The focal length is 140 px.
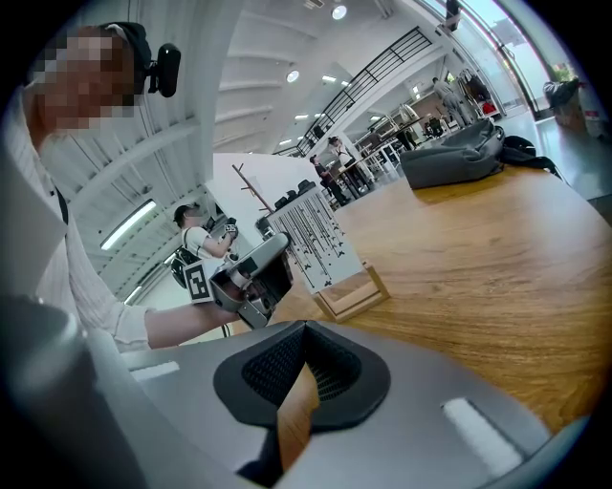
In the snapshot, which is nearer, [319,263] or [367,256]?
[319,263]

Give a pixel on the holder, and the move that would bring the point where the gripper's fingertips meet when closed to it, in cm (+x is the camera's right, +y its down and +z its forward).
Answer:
(353, 295), offset (8.7, 3.2, 12.9)

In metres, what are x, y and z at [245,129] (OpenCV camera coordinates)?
(-2.409, -4.591, 4.510)

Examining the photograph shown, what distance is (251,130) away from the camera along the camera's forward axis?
15.393 feet

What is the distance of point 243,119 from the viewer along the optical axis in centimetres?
407.6

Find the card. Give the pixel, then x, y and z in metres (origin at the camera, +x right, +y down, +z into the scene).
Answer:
(311,238), at (0.006, -0.011, 0.203)

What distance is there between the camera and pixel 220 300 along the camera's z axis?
19.0cm

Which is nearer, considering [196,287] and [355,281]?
[196,287]

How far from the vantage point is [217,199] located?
259.3cm

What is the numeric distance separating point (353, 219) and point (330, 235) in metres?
0.500

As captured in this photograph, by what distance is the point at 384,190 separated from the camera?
68.6 centimetres

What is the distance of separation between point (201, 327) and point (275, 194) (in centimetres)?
358.5

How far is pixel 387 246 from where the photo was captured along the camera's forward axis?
0.303 m

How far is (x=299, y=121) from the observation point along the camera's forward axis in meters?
5.171

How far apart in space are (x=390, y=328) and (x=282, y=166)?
14.621ft

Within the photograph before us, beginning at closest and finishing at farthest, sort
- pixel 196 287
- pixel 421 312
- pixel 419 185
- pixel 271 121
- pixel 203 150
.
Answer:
1. pixel 421 312
2. pixel 196 287
3. pixel 419 185
4. pixel 203 150
5. pixel 271 121

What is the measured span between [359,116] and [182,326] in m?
6.875

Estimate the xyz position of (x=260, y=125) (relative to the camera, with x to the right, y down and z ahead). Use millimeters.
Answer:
(-1869, -4898, 4711)

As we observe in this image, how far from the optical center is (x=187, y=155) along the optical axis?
1744 mm
